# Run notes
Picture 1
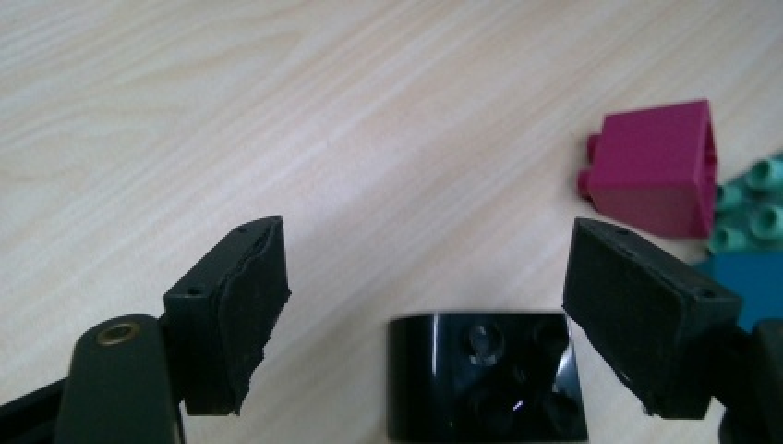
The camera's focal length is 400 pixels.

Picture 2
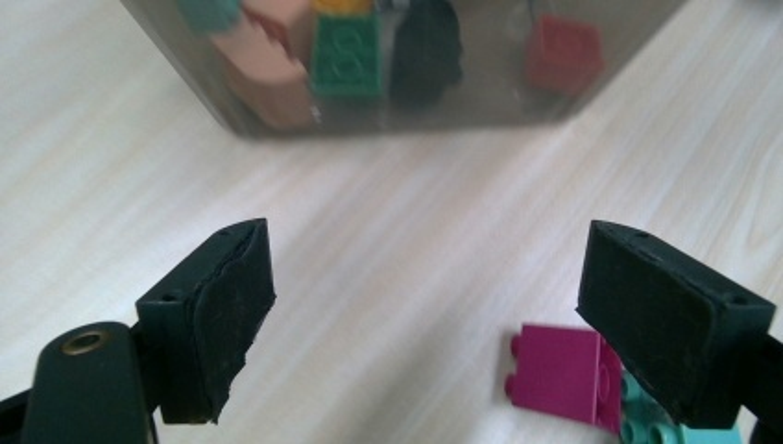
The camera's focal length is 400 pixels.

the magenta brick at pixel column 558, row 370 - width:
4.1 centimetres.
